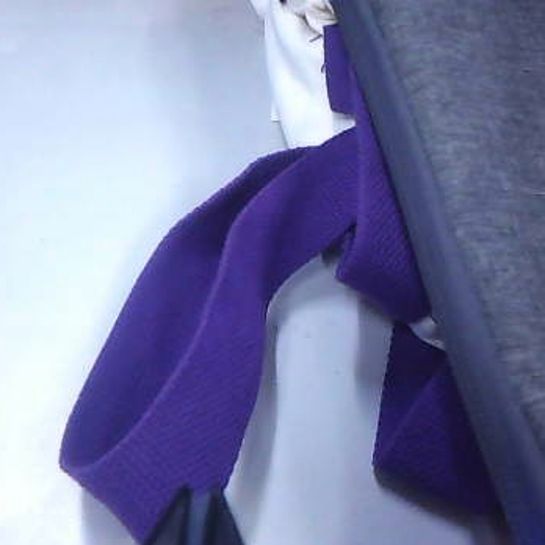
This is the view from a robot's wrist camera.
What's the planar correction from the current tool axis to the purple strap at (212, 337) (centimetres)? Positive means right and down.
(-0.9, 5.8)
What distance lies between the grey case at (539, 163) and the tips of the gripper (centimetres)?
15.3
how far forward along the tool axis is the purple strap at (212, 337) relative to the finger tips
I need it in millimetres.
100
